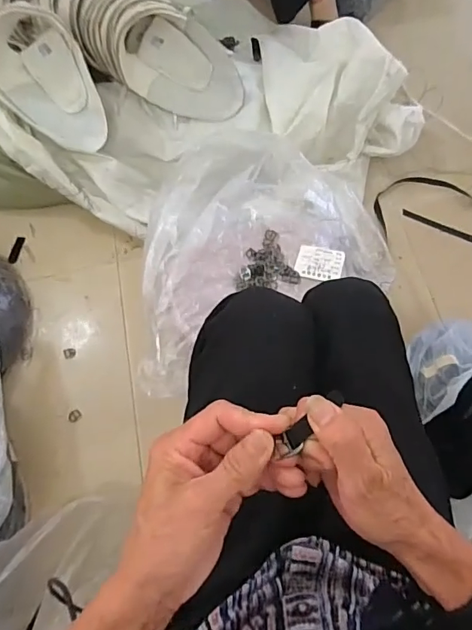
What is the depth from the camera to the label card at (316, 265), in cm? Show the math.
Edge pixels: (295, 259), (343, 268)
Physical span parallel to the image plane ≈ 7.7 cm
Apparent span = √((343 − 295)² + (268 − 259)²) = 49 px
Focal length ≈ 460 px
Distance from the camera = focal length × physical span / apparent span = 460 × 7.7 / 49 = 72.3 cm
